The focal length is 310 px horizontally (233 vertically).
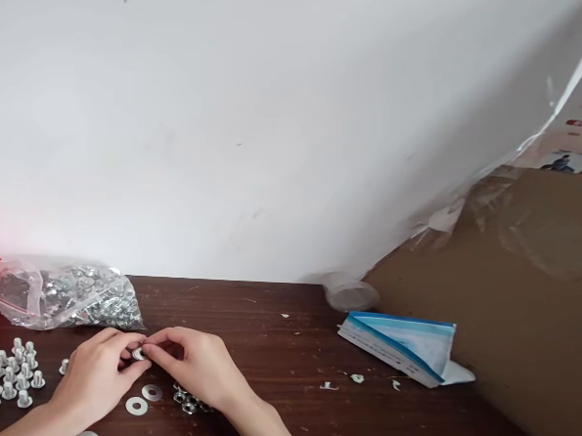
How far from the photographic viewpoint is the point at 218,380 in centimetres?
25.4

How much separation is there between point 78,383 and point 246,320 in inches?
11.19

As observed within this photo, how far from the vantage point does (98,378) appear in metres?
0.20

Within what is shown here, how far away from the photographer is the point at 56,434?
0.499 ft

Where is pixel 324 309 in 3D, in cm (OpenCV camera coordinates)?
(5.7, 18.9, 57.1)

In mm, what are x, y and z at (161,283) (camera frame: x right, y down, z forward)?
(-173, 124, 461)

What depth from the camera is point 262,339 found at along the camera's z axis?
1.410ft

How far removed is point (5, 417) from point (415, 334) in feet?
1.60

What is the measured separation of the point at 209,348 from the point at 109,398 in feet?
0.35

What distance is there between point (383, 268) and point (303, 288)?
0.13 metres

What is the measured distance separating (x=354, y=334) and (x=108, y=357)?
35.8cm

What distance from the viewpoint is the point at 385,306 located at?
63.9 cm

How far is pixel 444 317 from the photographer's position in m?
0.60

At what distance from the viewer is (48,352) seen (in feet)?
0.82

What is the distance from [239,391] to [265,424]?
0.03 m

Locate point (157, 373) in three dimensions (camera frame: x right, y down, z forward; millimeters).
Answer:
(-115, 211, 286)

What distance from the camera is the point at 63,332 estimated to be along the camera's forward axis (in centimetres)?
28.3

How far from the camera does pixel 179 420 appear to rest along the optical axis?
0.817 feet
